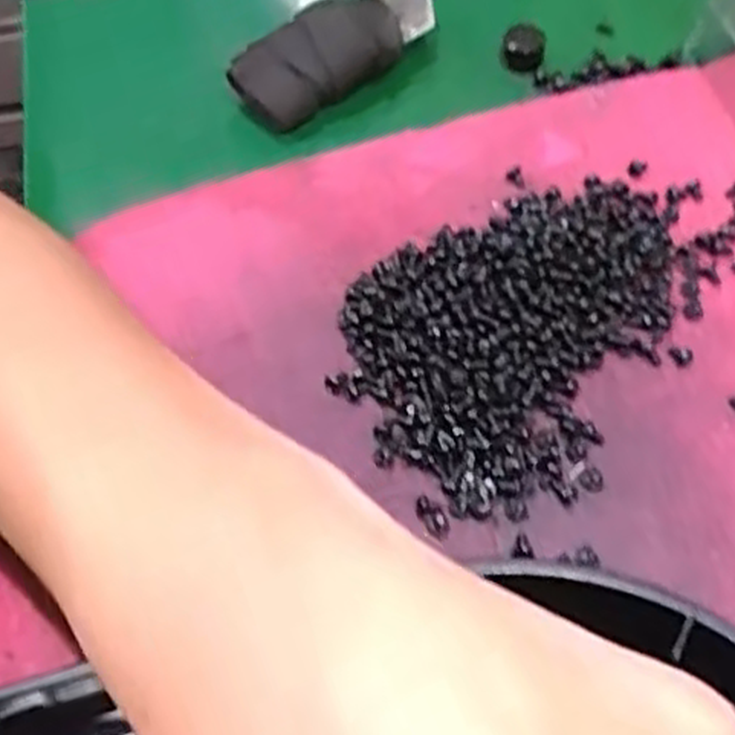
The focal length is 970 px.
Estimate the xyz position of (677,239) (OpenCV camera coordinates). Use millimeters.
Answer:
(88, -36, 275)

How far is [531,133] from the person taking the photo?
0.29 meters

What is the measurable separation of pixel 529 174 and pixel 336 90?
71 millimetres

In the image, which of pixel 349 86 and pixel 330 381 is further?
pixel 349 86

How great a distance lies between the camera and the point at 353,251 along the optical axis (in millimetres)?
275

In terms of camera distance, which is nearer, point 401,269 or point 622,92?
point 401,269

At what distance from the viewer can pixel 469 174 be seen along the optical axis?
0.938 ft

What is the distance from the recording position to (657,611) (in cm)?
18.3

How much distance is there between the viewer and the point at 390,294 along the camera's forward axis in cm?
25.9

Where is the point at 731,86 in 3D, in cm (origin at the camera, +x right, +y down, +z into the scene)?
(11.5, -8.9, 30.5)

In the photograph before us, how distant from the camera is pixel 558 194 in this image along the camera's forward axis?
278mm

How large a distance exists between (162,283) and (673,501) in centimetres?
14.6

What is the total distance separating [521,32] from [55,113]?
0.21 metres

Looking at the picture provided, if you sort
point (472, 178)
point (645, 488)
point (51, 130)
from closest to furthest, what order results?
point (645, 488) → point (472, 178) → point (51, 130)

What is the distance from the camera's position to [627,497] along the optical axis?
0.24m

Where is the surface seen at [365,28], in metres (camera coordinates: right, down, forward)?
(-0.001, -0.112, 0.315)

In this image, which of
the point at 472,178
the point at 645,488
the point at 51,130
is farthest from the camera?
the point at 51,130

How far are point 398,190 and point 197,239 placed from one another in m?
0.06

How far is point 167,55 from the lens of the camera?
0.41 metres

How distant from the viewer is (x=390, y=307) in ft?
0.84

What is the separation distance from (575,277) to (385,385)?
60mm

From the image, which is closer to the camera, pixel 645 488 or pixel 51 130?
pixel 645 488
